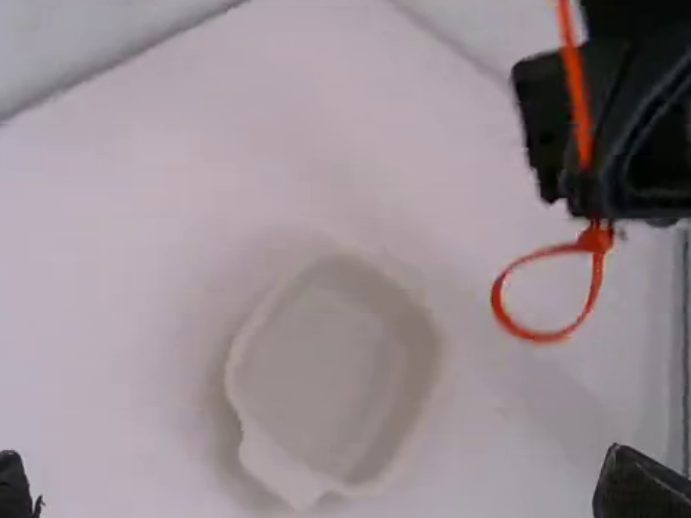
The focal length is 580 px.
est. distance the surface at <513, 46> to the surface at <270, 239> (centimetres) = 57
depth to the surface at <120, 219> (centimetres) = 45
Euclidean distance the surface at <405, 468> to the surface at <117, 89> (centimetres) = 43
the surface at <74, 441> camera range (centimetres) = 34
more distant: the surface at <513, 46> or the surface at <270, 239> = surface at <513, 46>
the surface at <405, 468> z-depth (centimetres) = 43
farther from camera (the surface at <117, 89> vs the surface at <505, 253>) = surface at <505, 253>
